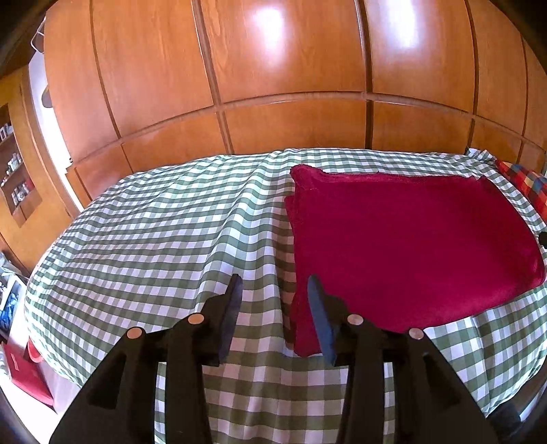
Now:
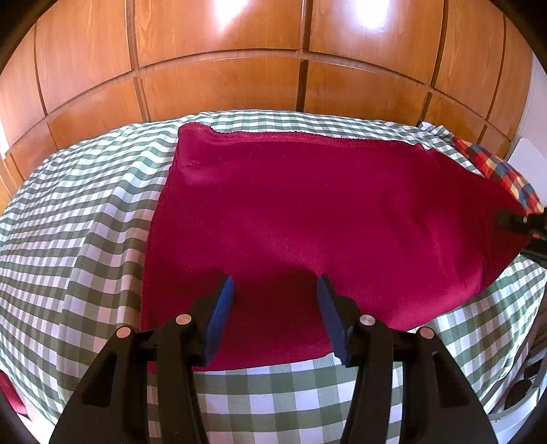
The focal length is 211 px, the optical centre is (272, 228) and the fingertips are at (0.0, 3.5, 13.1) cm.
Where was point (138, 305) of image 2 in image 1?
[284, 310]
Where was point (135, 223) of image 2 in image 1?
[268, 243]
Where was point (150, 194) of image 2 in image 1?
[269, 220]
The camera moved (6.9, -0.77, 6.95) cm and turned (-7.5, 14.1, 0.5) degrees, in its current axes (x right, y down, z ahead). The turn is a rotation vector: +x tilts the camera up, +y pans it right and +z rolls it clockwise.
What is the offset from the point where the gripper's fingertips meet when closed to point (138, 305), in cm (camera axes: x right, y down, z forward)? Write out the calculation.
Same point in image 1: (284, 310)
Lens distortion: too large to triangulate
Depth: about 13.8 cm
Right of the camera: about -10.9 cm
Down from the camera: about 6.3 cm
Offset = (right, down, depth) - fingertips = (-10.9, 6.3, 13.8) - (0.0, 3.5, 13.1) = (-10.9, 2.8, 0.7) cm
Would closing now pinch that exact spot? no
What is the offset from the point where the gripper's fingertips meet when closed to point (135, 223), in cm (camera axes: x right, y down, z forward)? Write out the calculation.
Same point in image 1: (268, 243)
Lens distortion: too large to triangulate
Depth: about 19.2 cm
Right of the camera: about -14.7 cm
Down from the camera: about -0.5 cm
Offset = (right, down, depth) - fingertips = (-14.7, -0.5, 19.2) - (0.0, 3.5, 13.1) = (-14.7, -4.0, 6.1) cm
Would closing now pinch that exact spot? no
